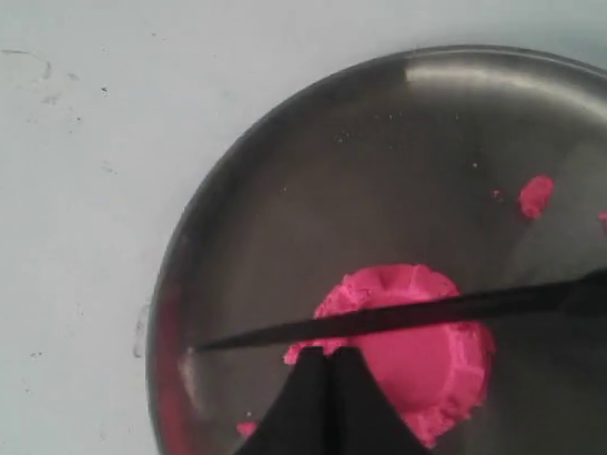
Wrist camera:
<question>Let's figure out how wide the pink dough seen at column 536, row 193 is.</question>
<answer>1.2 cm.</answer>
